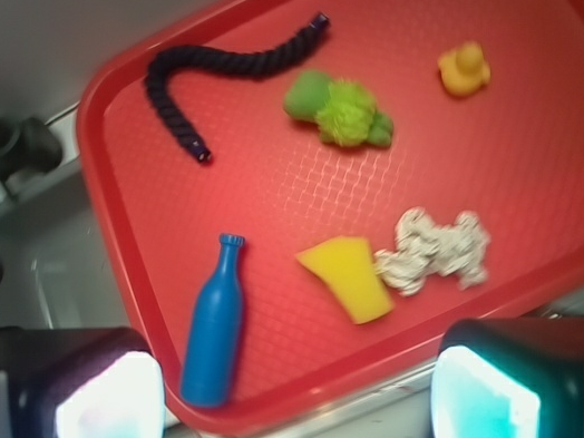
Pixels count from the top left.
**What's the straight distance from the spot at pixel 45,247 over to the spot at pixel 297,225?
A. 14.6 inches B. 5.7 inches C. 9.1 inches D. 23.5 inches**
C

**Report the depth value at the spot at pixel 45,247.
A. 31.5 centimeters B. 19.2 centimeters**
A

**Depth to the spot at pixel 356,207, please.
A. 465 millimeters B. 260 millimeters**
B

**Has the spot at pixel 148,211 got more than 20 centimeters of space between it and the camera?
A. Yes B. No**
A

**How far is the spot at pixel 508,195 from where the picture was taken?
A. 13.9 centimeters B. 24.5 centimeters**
B

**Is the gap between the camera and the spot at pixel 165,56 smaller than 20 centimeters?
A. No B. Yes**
A

